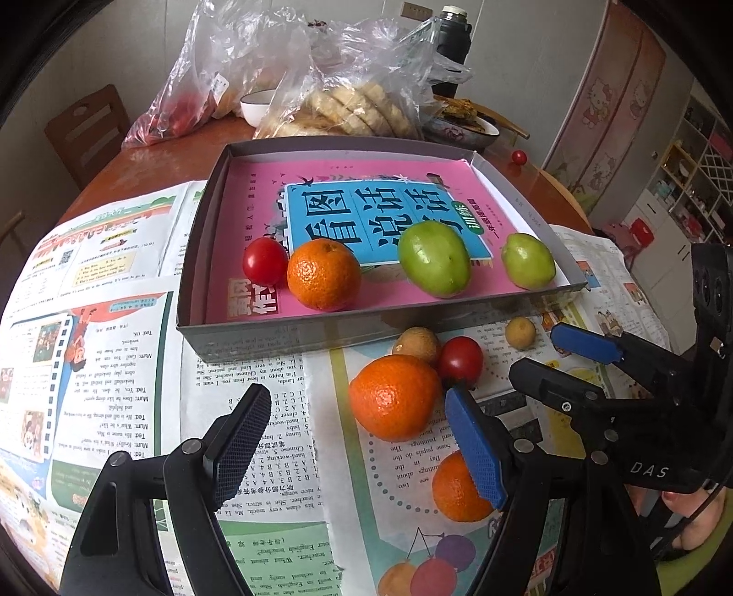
| the cherry tomato seen at (460, 360) camera distance | 6 in |
| the tray seen at (320, 332) depth from viewpoint | 6 in |
| the spot at (494, 415) depth | 6 in |
